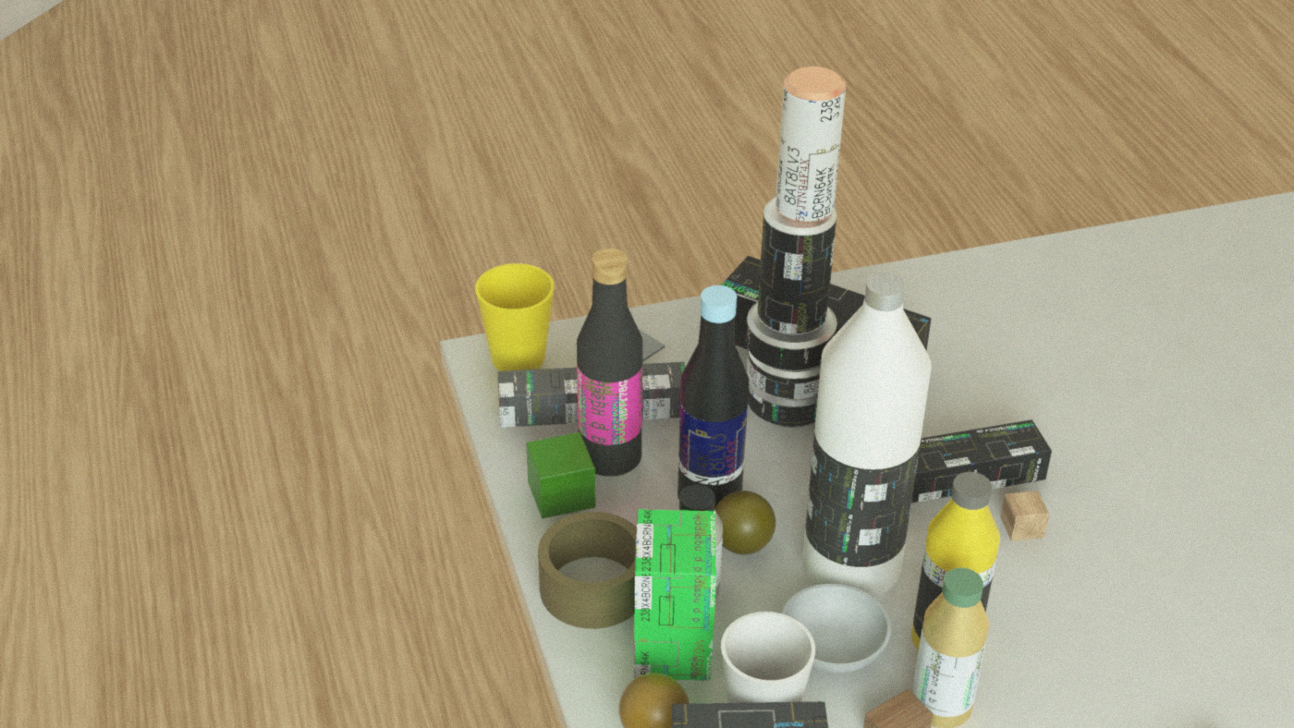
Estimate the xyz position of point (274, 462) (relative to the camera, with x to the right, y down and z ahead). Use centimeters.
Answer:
(-64.2, 17.0, 303.5)

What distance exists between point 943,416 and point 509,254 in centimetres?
189.6

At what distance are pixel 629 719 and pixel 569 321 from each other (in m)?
0.56

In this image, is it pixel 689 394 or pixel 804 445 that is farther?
pixel 804 445

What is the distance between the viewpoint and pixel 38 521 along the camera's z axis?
2919 millimetres

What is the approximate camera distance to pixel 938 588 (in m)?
1.43

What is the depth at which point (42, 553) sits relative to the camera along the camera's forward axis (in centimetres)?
286.2

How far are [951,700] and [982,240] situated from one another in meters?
2.27

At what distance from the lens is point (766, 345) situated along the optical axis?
1.65m

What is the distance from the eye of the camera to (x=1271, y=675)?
4.822 ft

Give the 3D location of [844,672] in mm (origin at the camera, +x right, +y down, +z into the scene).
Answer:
(162, 253, 1444)

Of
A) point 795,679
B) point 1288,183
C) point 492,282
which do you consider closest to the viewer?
point 795,679

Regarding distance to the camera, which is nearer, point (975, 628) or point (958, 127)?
point (975, 628)

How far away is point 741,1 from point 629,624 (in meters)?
3.05

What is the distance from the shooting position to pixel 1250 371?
177.6 cm

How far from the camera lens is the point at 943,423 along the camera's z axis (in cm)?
171.0

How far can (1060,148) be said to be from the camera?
12.570 feet
